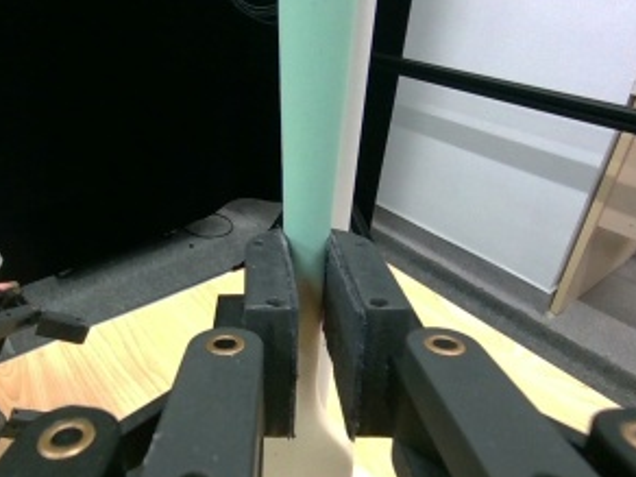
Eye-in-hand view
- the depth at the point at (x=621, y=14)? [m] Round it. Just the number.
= 1.2
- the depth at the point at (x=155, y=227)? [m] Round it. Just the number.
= 1.7
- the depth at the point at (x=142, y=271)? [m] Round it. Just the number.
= 1.6
